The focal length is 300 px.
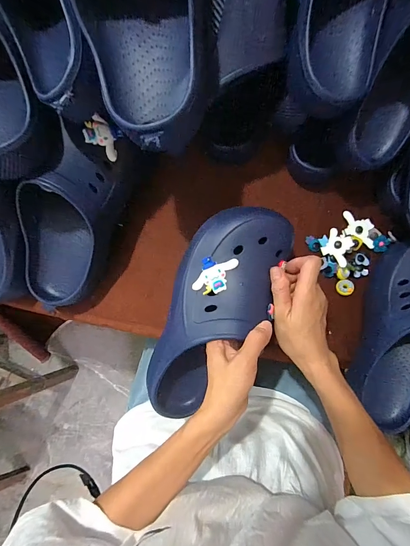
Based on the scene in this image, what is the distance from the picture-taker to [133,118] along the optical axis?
293mm

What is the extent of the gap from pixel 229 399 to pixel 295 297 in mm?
134

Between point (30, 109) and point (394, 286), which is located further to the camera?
point (394, 286)

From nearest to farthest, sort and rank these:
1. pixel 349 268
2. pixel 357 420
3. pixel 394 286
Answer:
1. pixel 357 420
2. pixel 394 286
3. pixel 349 268

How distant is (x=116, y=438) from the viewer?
1.600ft

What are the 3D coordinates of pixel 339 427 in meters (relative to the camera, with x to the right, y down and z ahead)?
(0.157, 0.181, 0.326)

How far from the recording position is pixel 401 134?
1.218ft

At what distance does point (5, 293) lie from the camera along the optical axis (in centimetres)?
40.4

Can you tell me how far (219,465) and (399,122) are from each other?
50.3 cm

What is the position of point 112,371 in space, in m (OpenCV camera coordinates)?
(-0.330, 0.361, 1.084)

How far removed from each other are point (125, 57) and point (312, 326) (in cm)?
32.6

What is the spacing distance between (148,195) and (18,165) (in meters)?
0.156

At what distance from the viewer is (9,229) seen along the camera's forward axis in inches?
15.27

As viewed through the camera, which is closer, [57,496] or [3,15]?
[3,15]

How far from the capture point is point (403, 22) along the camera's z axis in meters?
0.311

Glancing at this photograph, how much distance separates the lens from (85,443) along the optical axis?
103.4 centimetres

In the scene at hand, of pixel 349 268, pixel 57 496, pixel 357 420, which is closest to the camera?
pixel 357 420

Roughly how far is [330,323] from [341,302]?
0.114 ft

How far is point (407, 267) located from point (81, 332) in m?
0.985

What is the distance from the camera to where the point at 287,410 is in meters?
0.459

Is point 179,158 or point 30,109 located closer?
point 30,109

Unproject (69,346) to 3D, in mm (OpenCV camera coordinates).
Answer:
(-465, 261, 1056)

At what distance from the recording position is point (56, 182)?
351 mm
